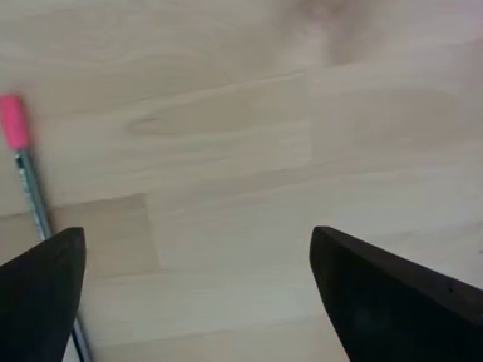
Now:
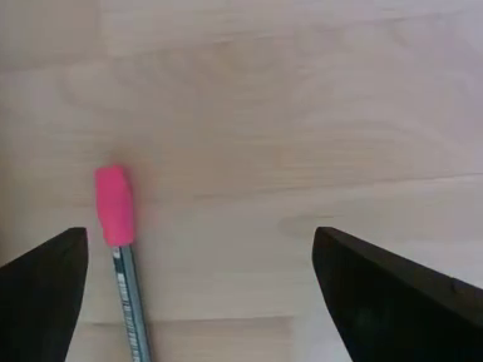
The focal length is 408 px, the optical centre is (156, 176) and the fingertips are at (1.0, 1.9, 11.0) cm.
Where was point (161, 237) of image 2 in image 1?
[48, 142]
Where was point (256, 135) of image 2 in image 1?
[102, 68]
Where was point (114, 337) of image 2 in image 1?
[29, 223]
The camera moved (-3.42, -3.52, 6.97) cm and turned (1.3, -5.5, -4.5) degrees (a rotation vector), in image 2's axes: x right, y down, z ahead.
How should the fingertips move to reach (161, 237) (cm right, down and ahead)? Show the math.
Match in image 1: (48, 142)
Lens distortion: small
Corrected for the turn = (48, 142) rotated by (-1.3, 5.5, 4.5) degrees = (92, 145)
Parallax in y = 145 - 237 = -92 px
Pixels from centre = 145 - 176 = -31 px
Depth = (focal length × move down - pixels from centre × move ahead) / parallax = (408 × (-3.52) - (-31) × 6.97) / (-92) = (-1436.16 - (-216.07)) / (-92) = -1220.09 / (-92) = 13.3 cm
Right of the camera = (x - centre x) × depth / focal length = (161 - 156) × 13.3 / 408 = 0.2 cm
Down from the camera = (y - centre y) × depth / focal length = (237 - 176) × 13.3 / 408 = 2.0 cm
From the fingertips = (right, down, depth) - fingertips = (0.2, 2.0, 13.3) - (1.0, 1.9, 11.0) = (-0.8, 0.1, 2.3) cm
Would closing now pinch that exact spot? no
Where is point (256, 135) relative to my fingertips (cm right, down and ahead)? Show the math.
Match in image 1: (102, 68)
Lens distortion: small
Corrected for the turn = (102, 68) rotated by (-1.3, 5.5, 4.5) degrees = (150, 76)
Parallax in x = 150 - 256 = -106 px
Pixels from centre = 150 - 156 = -6 px
Depth = (focal length × move right - pixels from centre × move ahead) / parallax = (408 × (-3.42) - (-6) × 6.97) / (-106) = (-1395.36 - (-41.82)) / (-106) = -1353.54 / (-106) = 12.8 cm
Right of the camera = (x - centre x) × depth / focal length = (256 - 156) × 12.8 / 408 = 3.1 cm
Down from the camera = (y - centre y) × depth / focal length = (135 - 176) × 12.8 / 408 = -1.3 cm
From the fingertips = (right, down, depth) - fingertips = (3.1, -1.3, 12.8) - (1.0, 1.9, 11.0) = (2.1, -3.2, 1.8) cm
Would closing now pinch that exact spot? no
